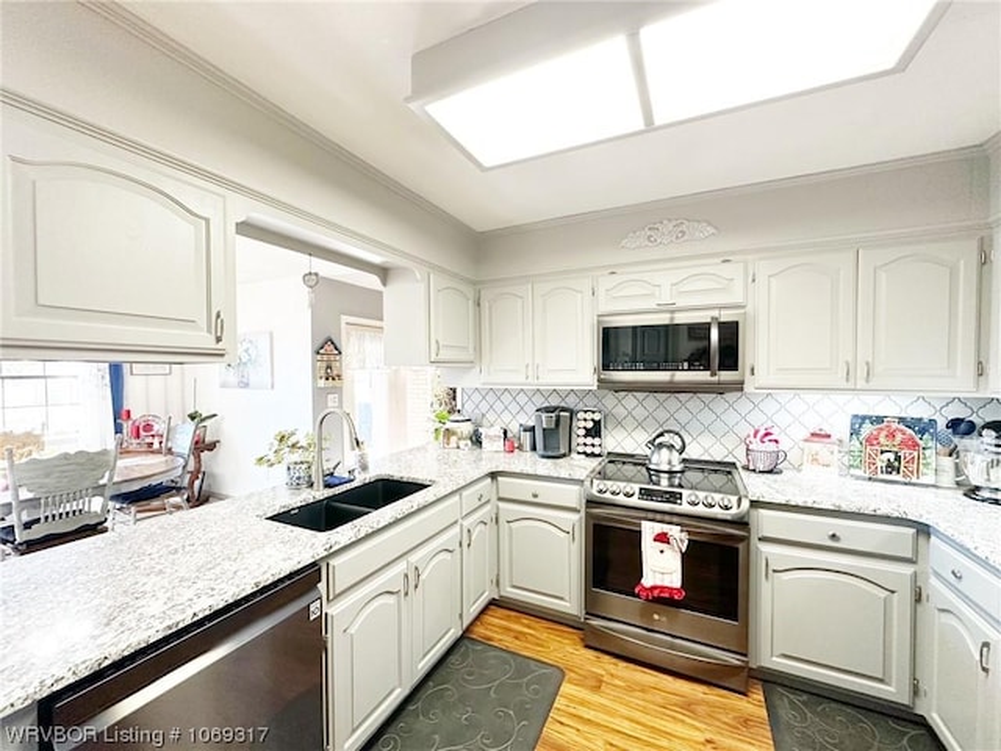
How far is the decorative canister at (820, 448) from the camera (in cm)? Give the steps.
Edges: (821, 428), (821, 472)
Physical size ~ 23.9 cm
Size in the image = 472 - 428 = 44 px
Focal length ~ 410 px
Depth = focal length * physical size / size in the image = 410 * 23.9 / 44 = 222.7 cm
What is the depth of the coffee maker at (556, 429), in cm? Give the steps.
Edges: (553, 405), (553, 459)
Physical size ~ 35.8 cm
Size in the image = 459 - 405 = 54 px
Depth = focal length * physical size / size in the image = 410 * 35.8 / 54 = 271.8 cm
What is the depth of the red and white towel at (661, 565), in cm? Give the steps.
Edges: (663, 523), (659, 599)
Physical size ~ 36.8 cm
Size in the image = sqrt((663 - 659)**2 + (599 - 523)**2) = 76 px
Depth = focal length * physical size / size in the image = 410 * 36.8 / 76 = 198.5 cm
